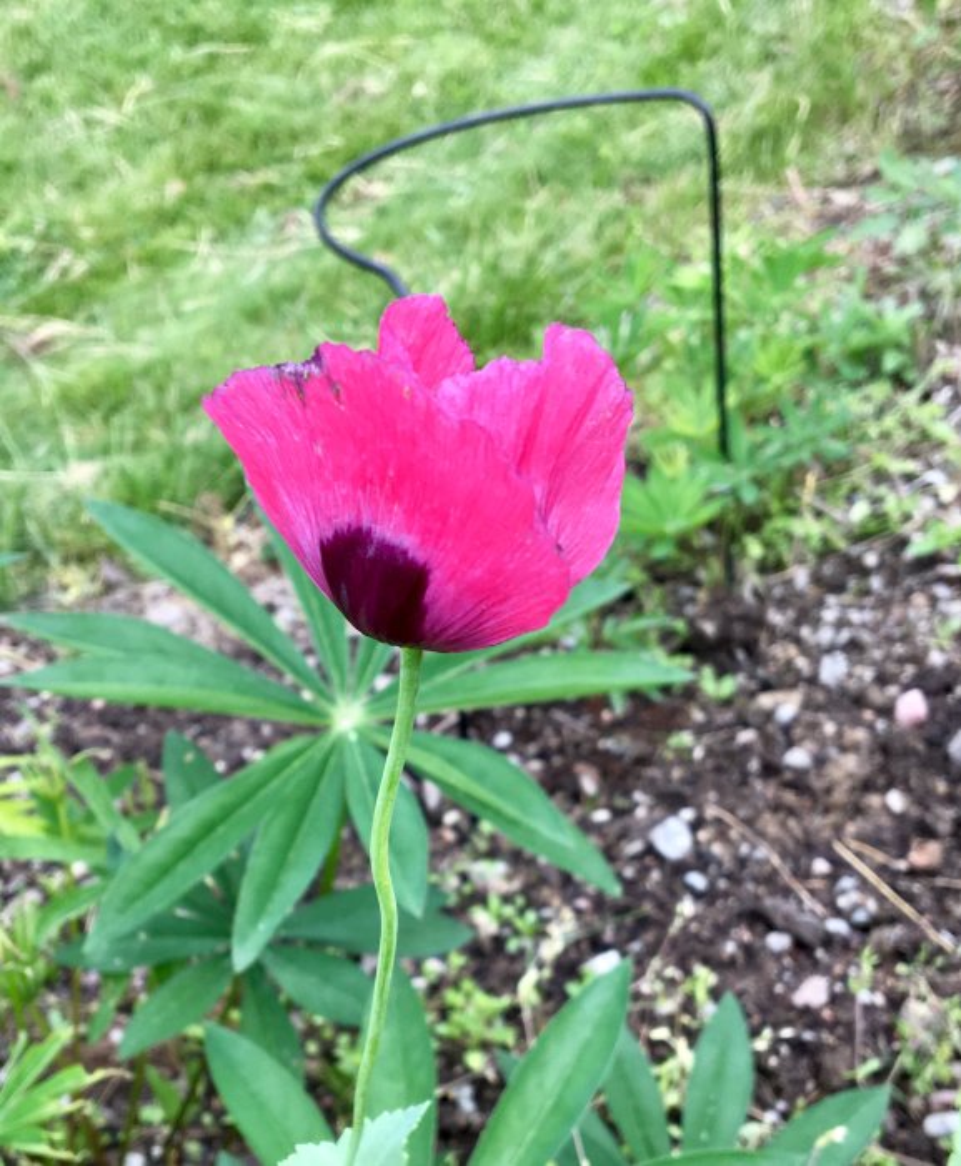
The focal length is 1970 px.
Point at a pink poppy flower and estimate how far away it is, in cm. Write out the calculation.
Position in the image: (435, 475)
Edges: (229, 442), (618, 502)
Apparent size = √((618 - 229)² + (502 - 442)²) = 394 px
Actual size ≈ 8.7 cm
Depth = focal length × actual size / apparent size = 1970 × 8.7 / 394 = 43.5 cm
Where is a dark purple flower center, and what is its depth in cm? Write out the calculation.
Position in the image: (375, 585)
Edges: (335, 532), (420, 643)
Apparent size = √((420 - 335)² + (643 - 532)²) = 140 px
Actual size ≈ 3.1 cm
Depth = focal length × actual size / apparent size = 1970 × 3.1 / 140 = 43.6 cm
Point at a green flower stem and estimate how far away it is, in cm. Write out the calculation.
Position in the image: (383, 883)
Edges: (348, 1163), (408, 648)
Apparent size = √((408 - 348)² + (1163 - 648)²) = 518 px
Actual size ≈ 11.4 cm
Depth = focal length × actual size / apparent size = 1970 × 11.4 / 518 = 43.4 cm
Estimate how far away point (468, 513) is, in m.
0.425
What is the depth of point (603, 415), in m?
0.437
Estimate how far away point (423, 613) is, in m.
0.442
